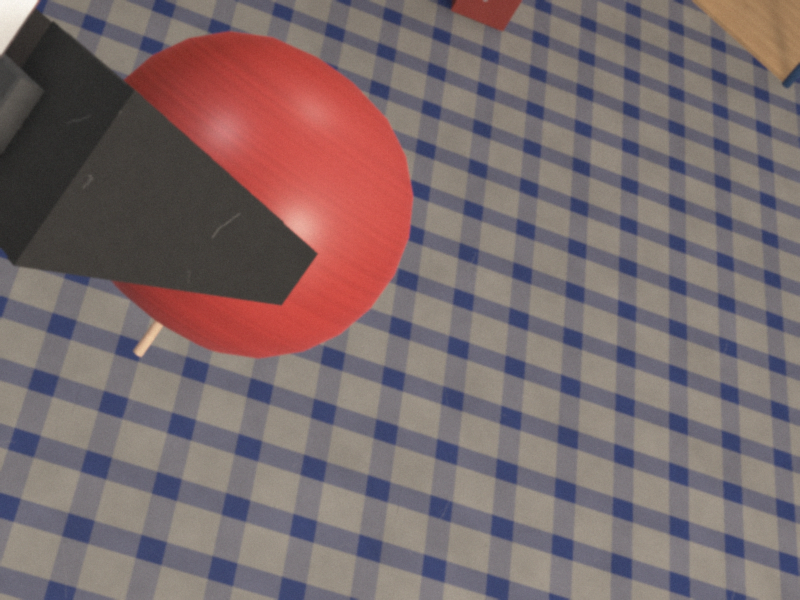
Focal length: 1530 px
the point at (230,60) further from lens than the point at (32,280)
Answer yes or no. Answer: No.
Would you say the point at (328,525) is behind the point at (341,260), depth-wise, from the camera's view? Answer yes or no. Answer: Yes.
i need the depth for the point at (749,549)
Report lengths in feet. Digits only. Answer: 4.7
